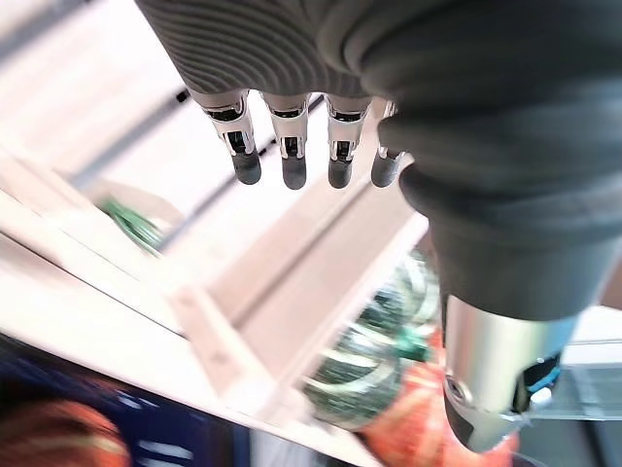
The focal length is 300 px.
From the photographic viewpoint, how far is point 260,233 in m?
0.31

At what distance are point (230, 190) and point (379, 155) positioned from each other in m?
0.17

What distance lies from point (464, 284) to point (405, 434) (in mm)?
401

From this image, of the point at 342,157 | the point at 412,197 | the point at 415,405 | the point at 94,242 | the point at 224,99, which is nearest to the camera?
the point at 412,197

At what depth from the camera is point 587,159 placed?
41 millimetres

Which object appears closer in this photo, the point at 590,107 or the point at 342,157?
the point at 590,107

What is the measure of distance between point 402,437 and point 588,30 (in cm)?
43.6

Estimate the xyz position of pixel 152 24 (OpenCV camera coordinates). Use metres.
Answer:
(-0.038, -0.052, 0.070)

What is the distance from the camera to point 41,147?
0.19m

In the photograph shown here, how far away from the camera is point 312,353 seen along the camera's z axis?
0.21 metres

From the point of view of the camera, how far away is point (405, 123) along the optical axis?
0.06 metres

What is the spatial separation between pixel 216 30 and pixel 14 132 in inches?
7.89

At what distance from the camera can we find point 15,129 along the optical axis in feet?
0.60

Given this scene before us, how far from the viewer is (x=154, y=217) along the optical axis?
0.819 ft

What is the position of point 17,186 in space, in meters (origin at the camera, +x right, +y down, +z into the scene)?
(-0.160, -0.035, 0.162)

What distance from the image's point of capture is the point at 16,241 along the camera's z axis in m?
0.13

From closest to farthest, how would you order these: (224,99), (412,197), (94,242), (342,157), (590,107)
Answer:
(590,107) → (412,197) → (224,99) → (342,157) → (94,242)

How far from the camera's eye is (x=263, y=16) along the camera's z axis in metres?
0.06

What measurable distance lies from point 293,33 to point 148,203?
0.22 meters

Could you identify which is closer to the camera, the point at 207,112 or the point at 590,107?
the point at 590,107

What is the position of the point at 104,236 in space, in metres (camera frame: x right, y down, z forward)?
(-0.146, -0.010, 0.212)

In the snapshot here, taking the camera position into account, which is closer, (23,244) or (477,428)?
(477,428)
